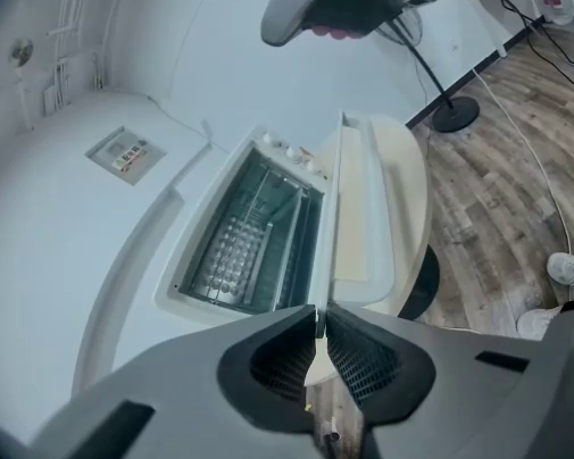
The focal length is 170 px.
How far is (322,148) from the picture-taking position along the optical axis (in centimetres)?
76.2

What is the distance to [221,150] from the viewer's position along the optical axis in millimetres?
1656

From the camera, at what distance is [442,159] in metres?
0.854

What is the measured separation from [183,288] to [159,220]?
127.0 cm

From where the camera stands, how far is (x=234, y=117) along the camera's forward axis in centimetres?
142.3

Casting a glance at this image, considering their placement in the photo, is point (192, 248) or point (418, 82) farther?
point (418, 82)

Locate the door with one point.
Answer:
(360, 214)

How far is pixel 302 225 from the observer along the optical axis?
0.420 meters

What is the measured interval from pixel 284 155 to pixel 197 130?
1705 mm

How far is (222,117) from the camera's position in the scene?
1434mm

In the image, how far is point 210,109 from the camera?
1.383 meters

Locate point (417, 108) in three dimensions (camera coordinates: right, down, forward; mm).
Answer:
(1129, -1085, 1046)

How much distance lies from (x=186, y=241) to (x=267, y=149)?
263mm

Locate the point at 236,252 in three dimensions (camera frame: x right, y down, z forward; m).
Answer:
(-0.149, 0.069, 0.510)

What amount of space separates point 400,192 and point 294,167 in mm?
247

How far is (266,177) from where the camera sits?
1.385 ft

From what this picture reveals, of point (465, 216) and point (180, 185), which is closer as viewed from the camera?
point (465, 216)

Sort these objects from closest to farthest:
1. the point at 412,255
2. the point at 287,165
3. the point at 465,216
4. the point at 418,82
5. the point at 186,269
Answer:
the point at 412,255
the point at 186,269
the point at 287,165
the point at 465,216
the point at 418,82
